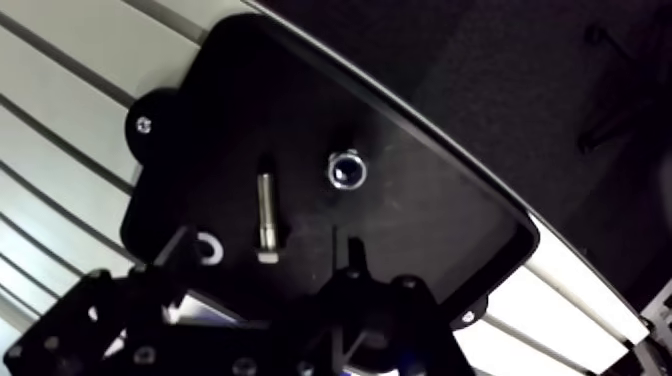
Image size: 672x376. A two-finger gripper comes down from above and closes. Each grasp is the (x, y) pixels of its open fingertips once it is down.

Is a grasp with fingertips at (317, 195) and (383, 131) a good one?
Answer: Yes

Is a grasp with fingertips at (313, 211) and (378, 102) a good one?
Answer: No

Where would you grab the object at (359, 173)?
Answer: [[306, 160], [387, 162]]

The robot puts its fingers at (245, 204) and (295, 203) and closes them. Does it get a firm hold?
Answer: Yes

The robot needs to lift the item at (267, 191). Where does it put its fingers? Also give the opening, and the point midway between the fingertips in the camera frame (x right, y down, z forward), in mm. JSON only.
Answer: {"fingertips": [[241, 208], [301, 210]], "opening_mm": 31, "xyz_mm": [-32, 6, 197]}

